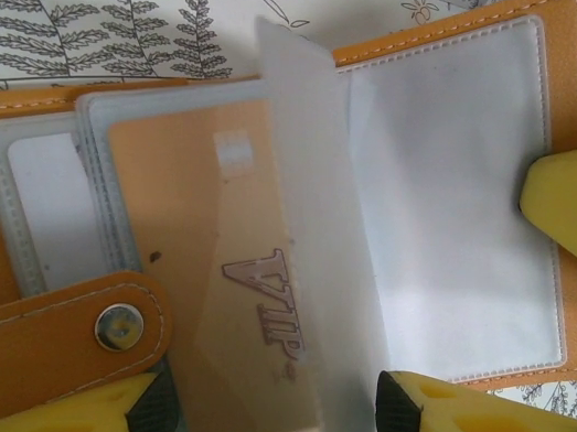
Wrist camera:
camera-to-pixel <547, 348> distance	0.120 m
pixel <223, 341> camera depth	0.095 m
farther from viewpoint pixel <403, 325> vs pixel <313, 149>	pixel <403, 325>
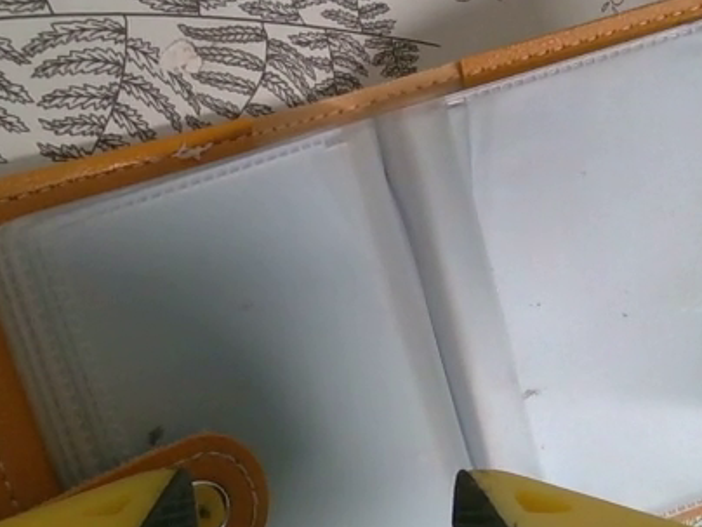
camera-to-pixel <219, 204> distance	0.104 m
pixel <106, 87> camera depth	0.107 m
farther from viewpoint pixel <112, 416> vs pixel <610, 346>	pixel <610, 346>
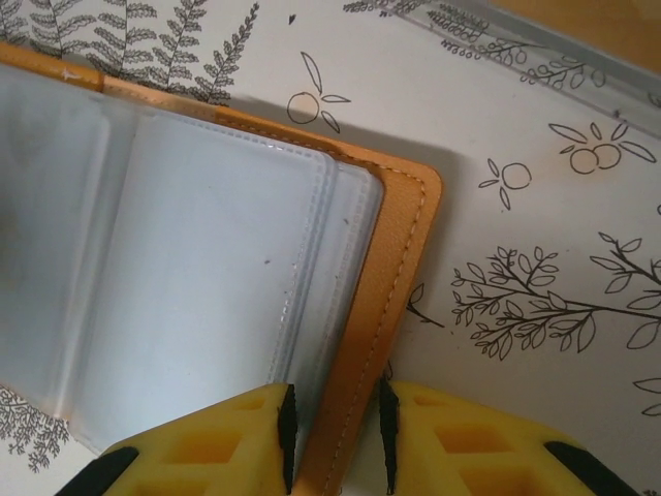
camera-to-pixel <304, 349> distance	0.090 m
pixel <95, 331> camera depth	0.111 m
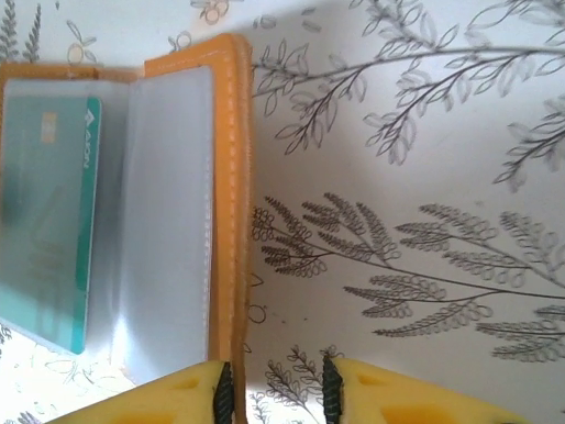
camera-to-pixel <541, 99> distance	0.096 m
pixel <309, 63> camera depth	0.120 m
